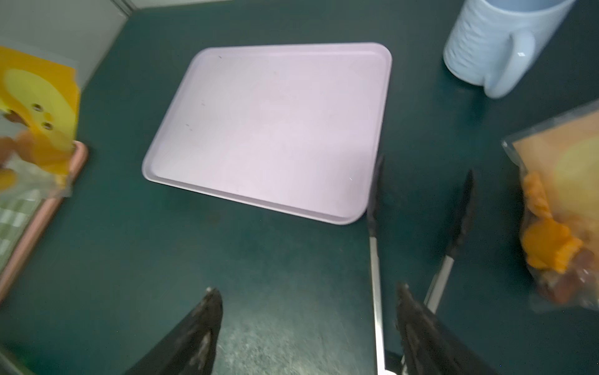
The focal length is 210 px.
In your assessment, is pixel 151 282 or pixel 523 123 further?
pixel 151 282

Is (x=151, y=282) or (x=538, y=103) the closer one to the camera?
(x=538, y=103)

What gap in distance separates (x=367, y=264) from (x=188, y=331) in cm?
20.0

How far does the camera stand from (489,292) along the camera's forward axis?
206mm

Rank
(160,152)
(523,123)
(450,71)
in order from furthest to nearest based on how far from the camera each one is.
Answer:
(160,152)
(450,71)
(523,123)

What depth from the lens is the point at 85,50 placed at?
0.56 metres

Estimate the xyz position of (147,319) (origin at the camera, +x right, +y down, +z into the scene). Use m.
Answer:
(-0.215, 0.170, 0.281)

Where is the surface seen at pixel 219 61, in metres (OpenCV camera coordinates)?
(-0.177, -0.228, 0.423)

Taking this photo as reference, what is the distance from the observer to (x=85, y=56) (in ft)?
1.83

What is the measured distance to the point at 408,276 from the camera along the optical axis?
0.23m

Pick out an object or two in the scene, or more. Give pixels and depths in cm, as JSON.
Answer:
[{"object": "tabletop", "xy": [259, 275], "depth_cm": 26.5}]

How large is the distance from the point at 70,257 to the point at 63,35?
52.9 cm

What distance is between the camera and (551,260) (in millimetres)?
174

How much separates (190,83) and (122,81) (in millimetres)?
208

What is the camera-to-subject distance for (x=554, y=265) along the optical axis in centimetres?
17.2

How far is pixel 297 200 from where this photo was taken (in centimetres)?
28.4

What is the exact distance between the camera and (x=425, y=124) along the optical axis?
27.9cm

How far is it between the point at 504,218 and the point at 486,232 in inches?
0.93
